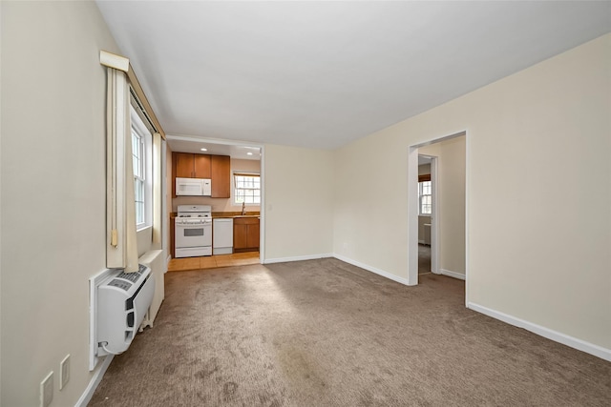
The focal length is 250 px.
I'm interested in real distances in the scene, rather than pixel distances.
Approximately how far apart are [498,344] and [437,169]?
2932mm

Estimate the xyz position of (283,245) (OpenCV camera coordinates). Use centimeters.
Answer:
(-46, 85, 506)

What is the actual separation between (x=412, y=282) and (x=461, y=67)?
8.96 ft

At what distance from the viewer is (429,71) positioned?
2309mm

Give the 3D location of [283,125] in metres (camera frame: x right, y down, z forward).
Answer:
(-0.34, -1.20, 3.82)

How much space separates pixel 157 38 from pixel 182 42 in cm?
18

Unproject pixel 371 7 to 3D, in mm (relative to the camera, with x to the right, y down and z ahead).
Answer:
(416, -1232, 1559)

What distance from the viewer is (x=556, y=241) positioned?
83.0 inches

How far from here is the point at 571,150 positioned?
202 cm

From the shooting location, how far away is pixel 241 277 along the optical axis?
13.1ft

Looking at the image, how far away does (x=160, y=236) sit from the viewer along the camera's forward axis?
335 centimetres

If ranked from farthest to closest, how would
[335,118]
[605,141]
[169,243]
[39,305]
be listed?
[169,243], [335,118], [605,141], [39,305]

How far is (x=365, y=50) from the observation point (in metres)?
1.99

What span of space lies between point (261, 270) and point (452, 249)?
3.25m

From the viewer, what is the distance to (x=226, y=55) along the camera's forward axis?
2061 millimetres

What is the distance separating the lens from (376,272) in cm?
420

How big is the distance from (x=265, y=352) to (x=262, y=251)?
9.73 ft

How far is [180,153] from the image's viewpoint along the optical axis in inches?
225

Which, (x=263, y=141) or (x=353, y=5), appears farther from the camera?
(x=263, y=141)

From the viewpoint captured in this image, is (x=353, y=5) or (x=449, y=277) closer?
(x=353, y=5)

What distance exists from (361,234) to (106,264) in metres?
3.75

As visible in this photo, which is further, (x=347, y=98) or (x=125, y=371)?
(x=347, y=98)

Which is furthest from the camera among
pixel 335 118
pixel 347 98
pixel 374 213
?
pixel 374 213
